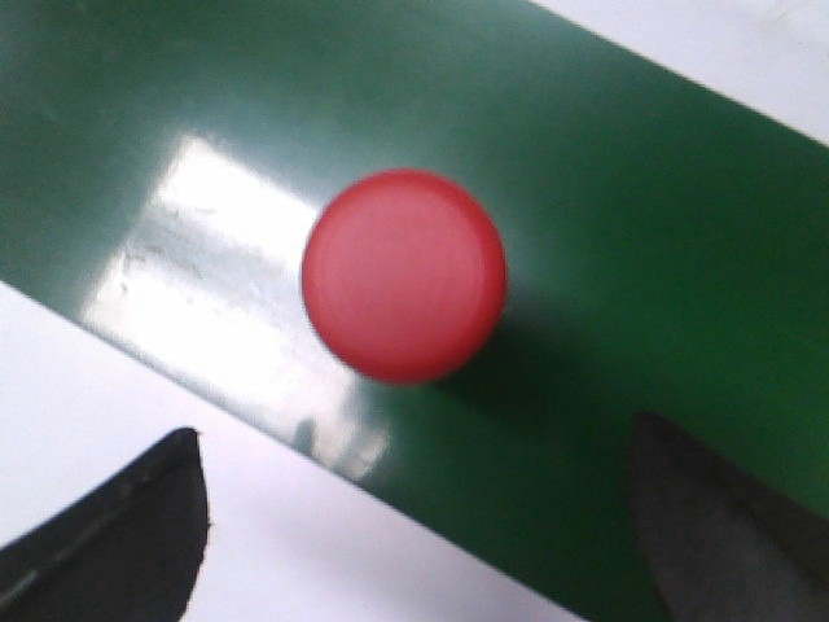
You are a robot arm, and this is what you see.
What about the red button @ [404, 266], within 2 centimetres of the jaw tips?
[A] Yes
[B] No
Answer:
B
